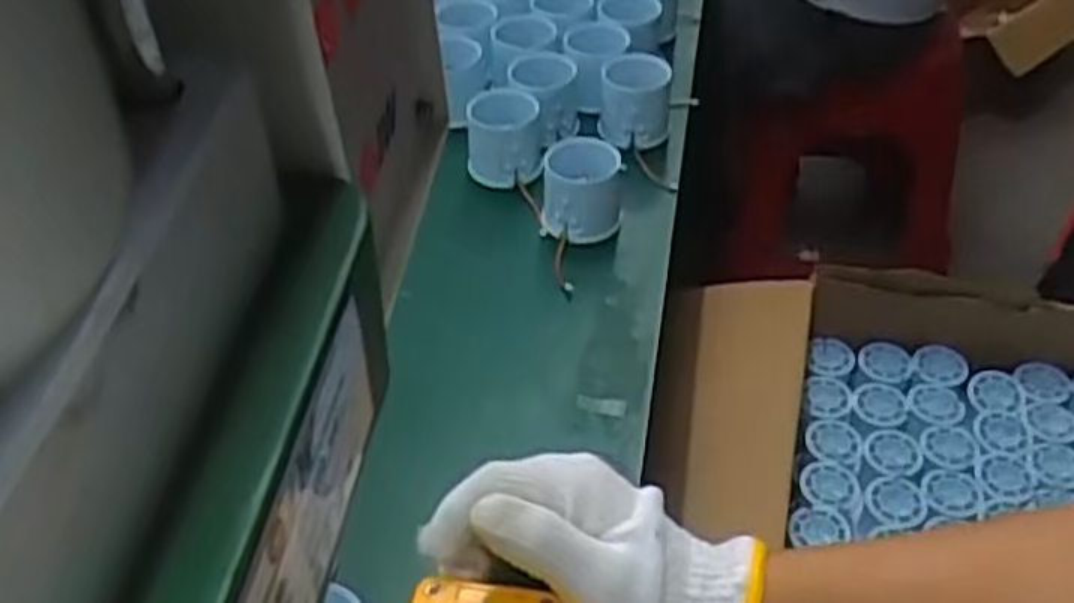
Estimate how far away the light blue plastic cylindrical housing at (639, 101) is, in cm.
79.0
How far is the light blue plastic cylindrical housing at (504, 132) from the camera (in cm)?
76.8
